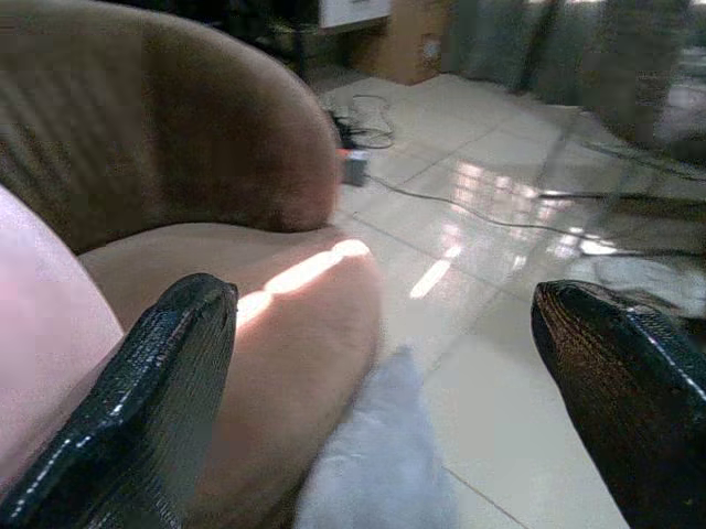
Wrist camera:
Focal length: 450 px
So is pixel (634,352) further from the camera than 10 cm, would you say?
no
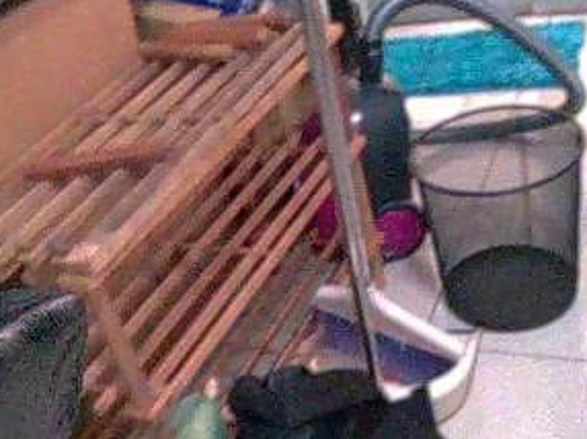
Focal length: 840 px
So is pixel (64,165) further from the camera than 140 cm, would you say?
no
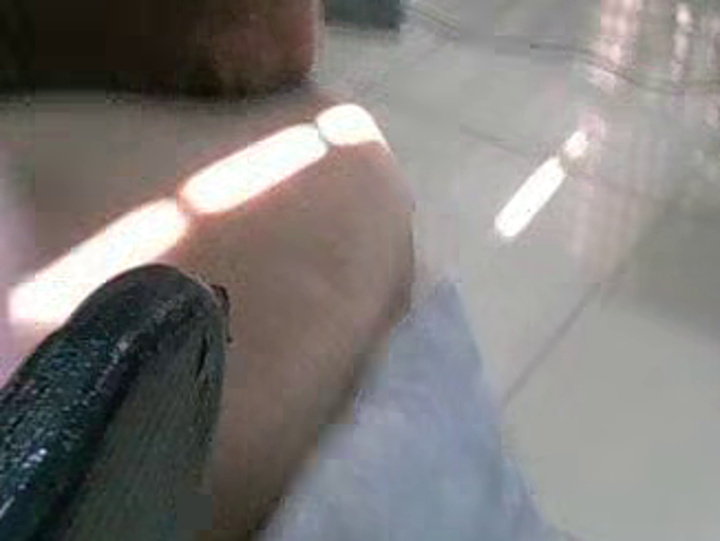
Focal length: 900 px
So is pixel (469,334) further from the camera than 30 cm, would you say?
yes
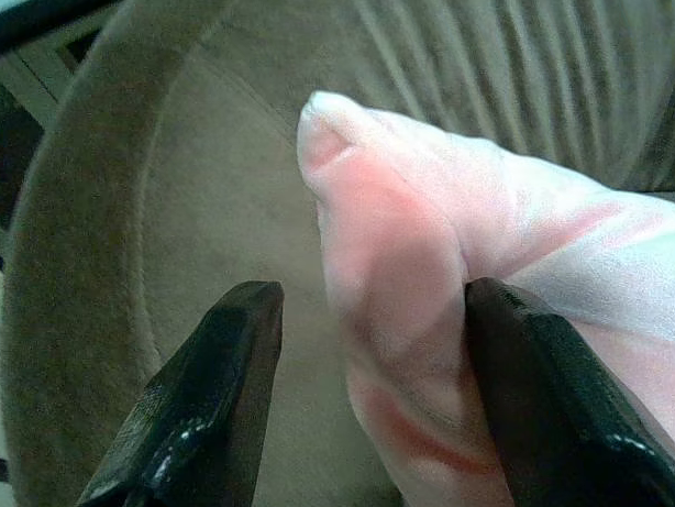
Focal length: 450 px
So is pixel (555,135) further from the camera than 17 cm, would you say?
yes
